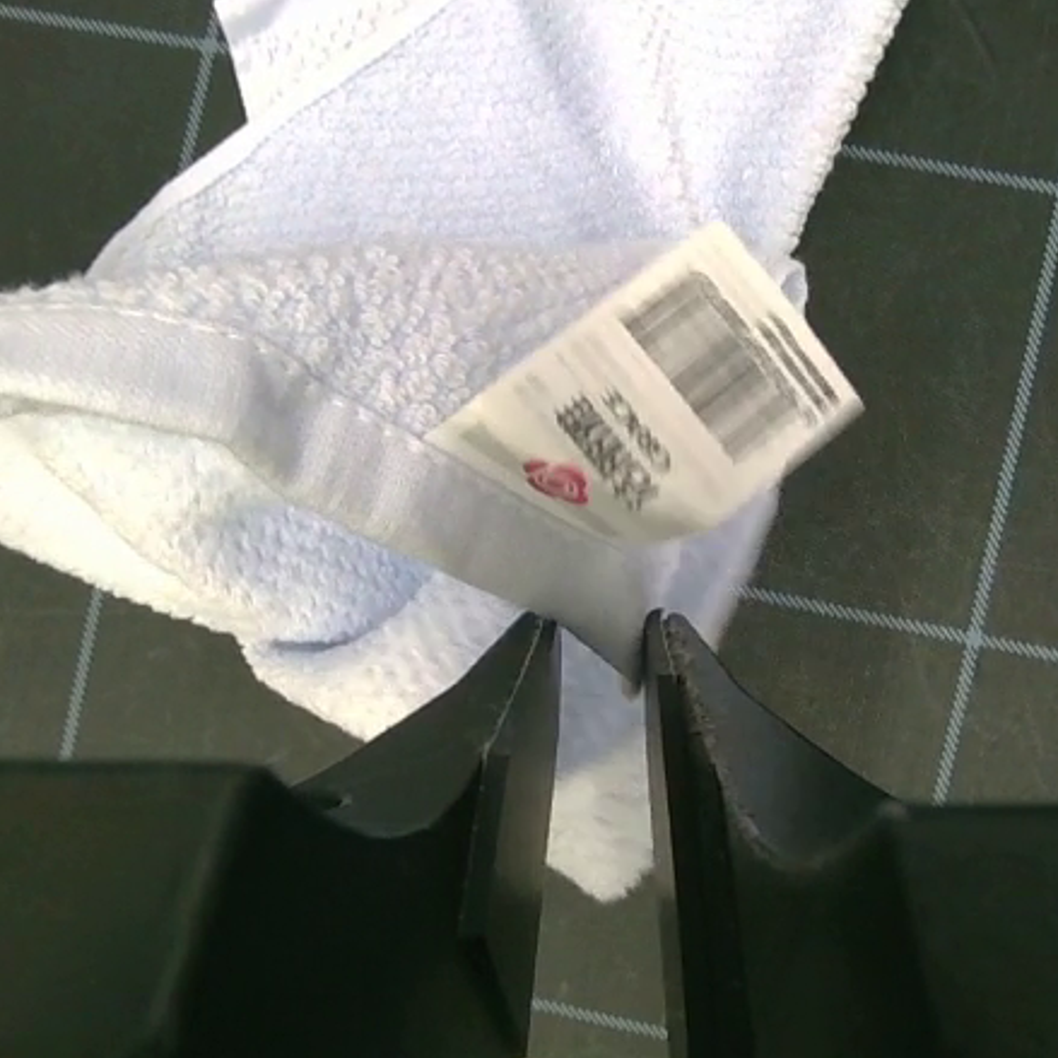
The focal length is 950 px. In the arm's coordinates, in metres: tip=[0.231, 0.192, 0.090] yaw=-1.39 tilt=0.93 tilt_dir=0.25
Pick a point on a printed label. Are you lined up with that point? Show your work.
Printed label: at (649, 398)
Going straight down, the gripper lands at: (598, 643)
Gap right in the picture ≈ 0.010 m
Gap up in the picture ≈ 0.032 m
Picture right, in the arm's axes = (cos(yaw), sin(yaw)) = (cos(-1.39), sin(-1.39)) = (0.180, -0.984)
Picture up, in the arm's axes = (-sin(yaw), cos(yaw)) = (0.984, 0.180)
Move = gap right × picture right + gap up × picture up = 0.010 × (0.180, -0.984) + 0.032 × (0.984, 0.180) = (0.033, -0.004) m
Goal = tip + move = (0.231, 0.192) + (0.033, -0.004) = (0.264, 0.188) m
Distance to move = √(0.033² + (-0.004)²) = 0.033 m
Lined up (within 0.02 m)? 0.033 ≥ 0.02, so no
